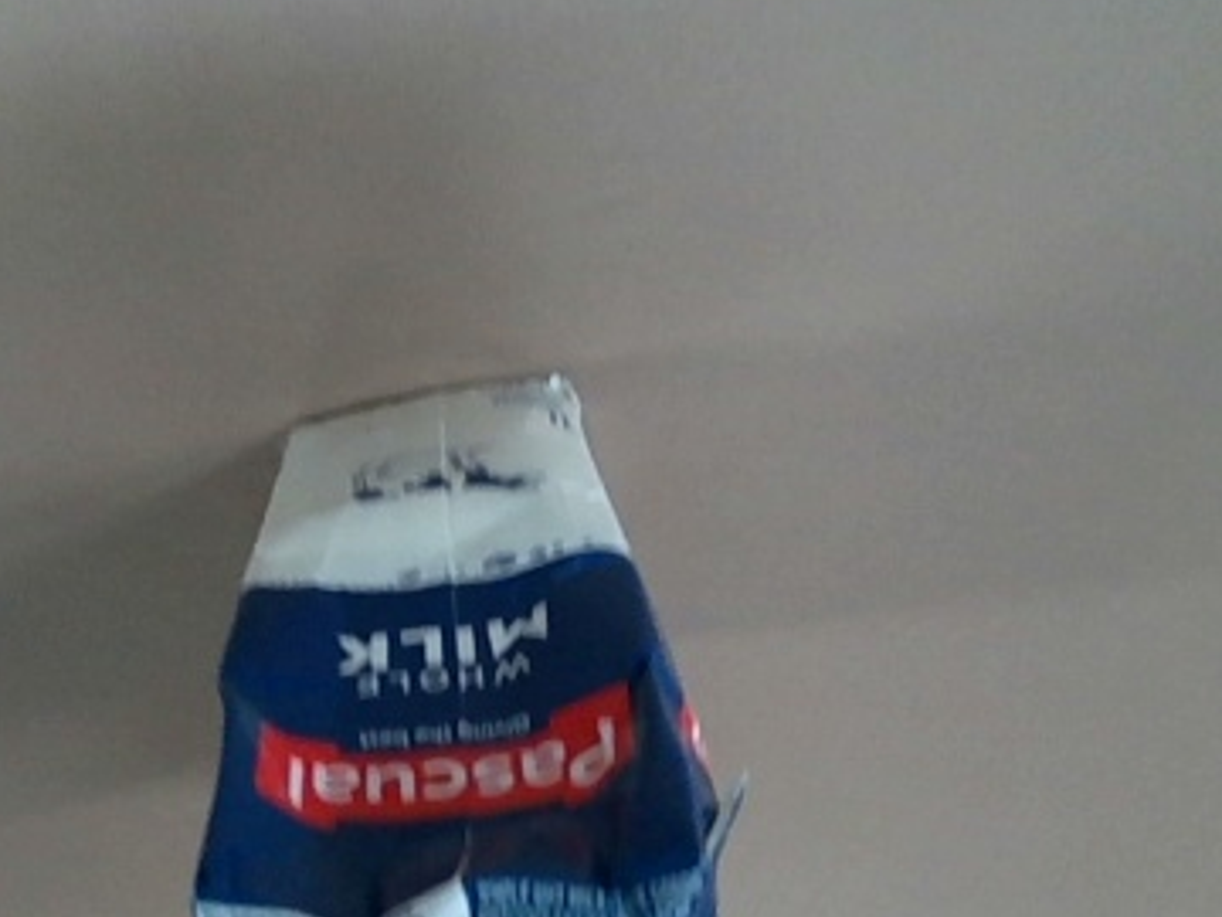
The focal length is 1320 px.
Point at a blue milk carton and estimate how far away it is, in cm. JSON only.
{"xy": [453, 898], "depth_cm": 15.8}
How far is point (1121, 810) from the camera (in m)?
0.396
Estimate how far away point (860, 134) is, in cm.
29.8
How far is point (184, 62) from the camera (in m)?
0.285
